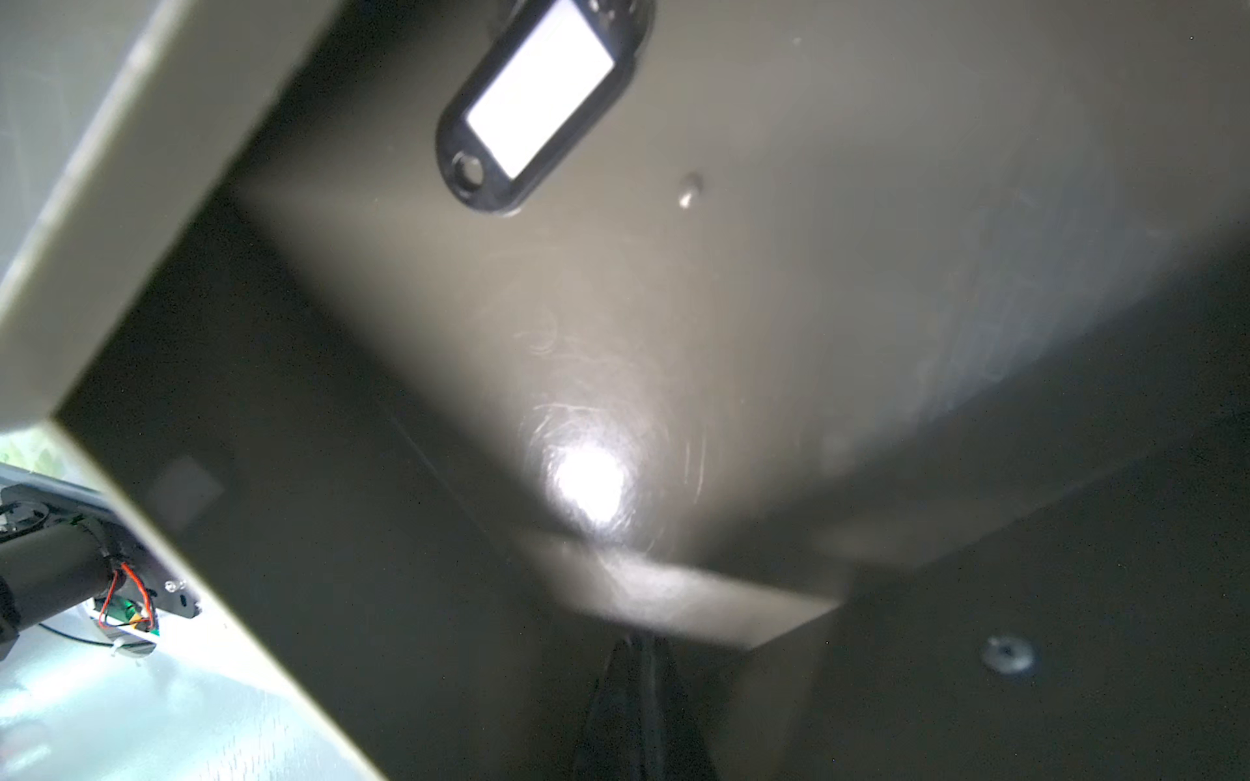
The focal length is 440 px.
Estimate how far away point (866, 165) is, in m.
0.075
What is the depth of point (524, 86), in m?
0.072
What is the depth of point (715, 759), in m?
0.103
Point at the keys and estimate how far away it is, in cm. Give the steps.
Pixel: (541, 101)
Edge pixels: (487, 52), (592, 125)
Size in the image = √((592 - 487)² + (125 - 52)²) = 128 px
True size ≈ 2.0 cm
Distance = focal length × true size / size in the image = 440 × 2.0 / 128 = 6.9 cm
